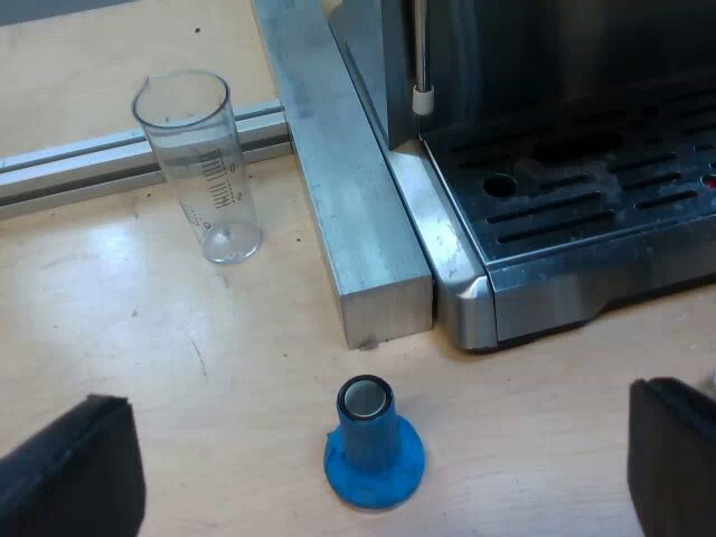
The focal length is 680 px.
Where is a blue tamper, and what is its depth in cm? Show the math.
Position in the image: (374, 458)
Edge pixels: (331, 432), (423, 455)
Size in pixels = √((423 − 331)² + (455 − 432)²) = 95 px
Actual size ≈ 4.8 cm
Distance from the camera = focal length × actual size / size in pixels = 680 × 4.8 / 95 = 34.4 cm
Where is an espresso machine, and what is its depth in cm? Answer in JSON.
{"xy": [543, 129], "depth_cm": 41.9}
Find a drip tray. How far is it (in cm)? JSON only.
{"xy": [585, 200], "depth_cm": 37.8}
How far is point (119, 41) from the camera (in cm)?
62.9
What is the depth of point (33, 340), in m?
0.418
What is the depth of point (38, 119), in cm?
56.3
